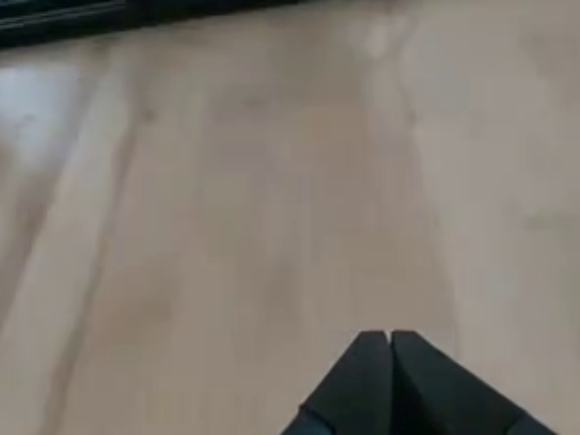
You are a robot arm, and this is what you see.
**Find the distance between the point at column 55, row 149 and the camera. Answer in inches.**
about 18.2 in

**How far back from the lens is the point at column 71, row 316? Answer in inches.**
about 13.3 in

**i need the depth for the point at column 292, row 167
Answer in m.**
about 0.399 m

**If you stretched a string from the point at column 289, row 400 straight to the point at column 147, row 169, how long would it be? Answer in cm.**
about 20.7 cm

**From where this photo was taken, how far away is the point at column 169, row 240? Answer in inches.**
about 14.6 in

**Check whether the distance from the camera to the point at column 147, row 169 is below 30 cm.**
no

